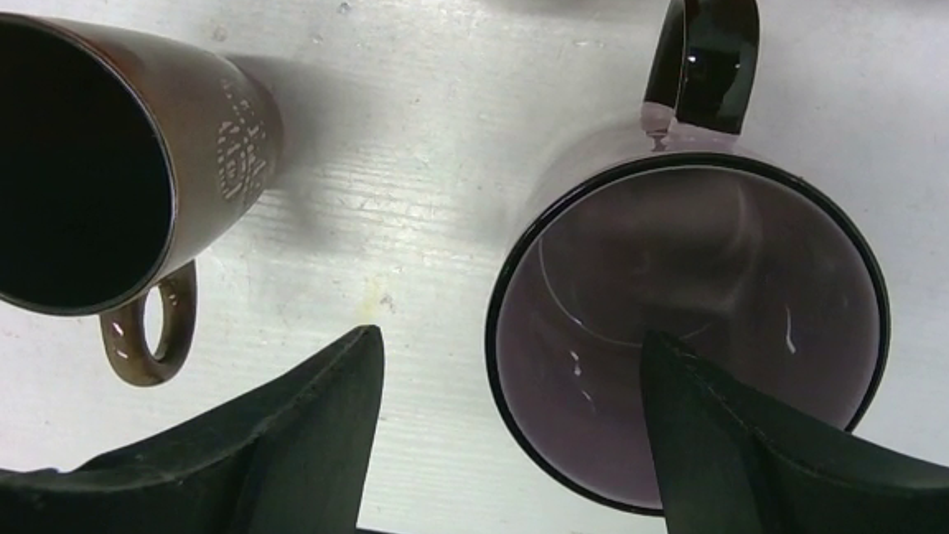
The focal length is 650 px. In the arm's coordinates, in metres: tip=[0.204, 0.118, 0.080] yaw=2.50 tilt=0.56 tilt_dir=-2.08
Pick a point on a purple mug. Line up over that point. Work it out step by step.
Purple mug: at (661, 229)
Where the gripper would land: (511, 341)
Offset right in the image: about 0.042 m
Offset up in the image: about 0.007 m
Image right, in the arm's axes = (cos(yaw), sin(yaw)) = (cos(2.50), sin(2.50)) = (-0.801, 0.598)
Image up, in the arm's axes = (-sin(yaw), cos(yaw)) = (-0.598, -0.801)
Move = offset right * image right + offset up * image up = 0.042 * (-0.801, 0.598) + 0.007 * (-0.598, -0.801) = (-0.038, 0.020) m
Goal = tip + move = (0.204, 0.118) + (-0.038, 0.020) = (0.166, 0.138) m
Distance to move = sqrt((-0.038)^2 + 0.020^2) = 0.043 m
Lined up before the move (within 0.02 m)? 0.043 >= 0.02, so no
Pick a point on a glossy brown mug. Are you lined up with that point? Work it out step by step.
Glossy brown mug: at (119, 142)
Where the gripper would land: (511, 341)
Offset right in the image: about -0.120 m
Offset up in the image: about 0.037 m
Image right, in the arm's axes = (cos(yaw), sin(yaw)) = (cos(2.50), sin(2.50)) = (-0.801, 0.598)
Image up, in the arm's axes = (-sin(yaw), cos(yaw)) = (-0.598, -0.801)
Move = offset right * image right + offset up * image up = -0.120 * (-0.801, 0.598) + 0.037 * (-0.598, -0.801) = (0.074, -0.101) m
Goal = tip + move = (0.204, 0.118) + (0.074, -0.101) = (0.278, 0.017) m
Distance to move = sqrt(0.074^2 + (-0.101)^2) = 0.125 m
Lined up (within 0.02 m)? 0.125 >= 0.02, so no
